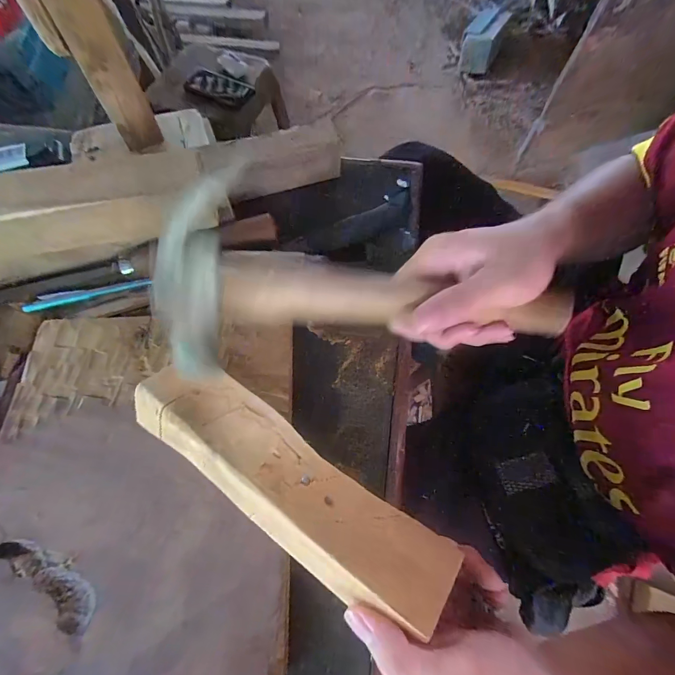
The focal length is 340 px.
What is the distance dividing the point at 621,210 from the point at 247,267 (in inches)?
14.10

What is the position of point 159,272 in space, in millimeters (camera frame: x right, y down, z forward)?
(-89, -32, 169)

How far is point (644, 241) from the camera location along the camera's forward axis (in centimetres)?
32.7

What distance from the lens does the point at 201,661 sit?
21.2 cm

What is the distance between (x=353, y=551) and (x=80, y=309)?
12.79 inches

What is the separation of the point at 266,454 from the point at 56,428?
0.609ft

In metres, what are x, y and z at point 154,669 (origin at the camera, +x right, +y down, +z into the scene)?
(-0.114, 0.208, 0.212)

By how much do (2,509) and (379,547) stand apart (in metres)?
0.271

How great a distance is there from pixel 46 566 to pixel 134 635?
7.7 centimetres

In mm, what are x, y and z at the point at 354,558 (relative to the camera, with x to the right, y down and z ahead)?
(9, 116, 177)

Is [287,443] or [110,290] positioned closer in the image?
[287,443]

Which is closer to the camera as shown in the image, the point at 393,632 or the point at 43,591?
the point at 393,632

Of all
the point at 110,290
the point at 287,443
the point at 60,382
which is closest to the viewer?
the point at 287,443

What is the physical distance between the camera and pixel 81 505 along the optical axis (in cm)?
24.4

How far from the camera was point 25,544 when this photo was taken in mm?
236

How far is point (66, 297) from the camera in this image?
327 mm

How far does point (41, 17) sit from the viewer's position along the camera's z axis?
0.823ft

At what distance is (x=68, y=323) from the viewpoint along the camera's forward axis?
0.295 meters

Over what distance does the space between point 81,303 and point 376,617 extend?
35.3 centimetres

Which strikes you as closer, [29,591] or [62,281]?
[29,591]

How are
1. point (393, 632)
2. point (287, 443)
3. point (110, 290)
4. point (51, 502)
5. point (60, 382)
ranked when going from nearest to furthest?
point (393, 632) < point (287, 443) < point (51, 502) < point (60, 382) < point (110, 290)

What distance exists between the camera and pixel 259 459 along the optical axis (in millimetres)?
202

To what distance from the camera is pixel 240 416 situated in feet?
0.723
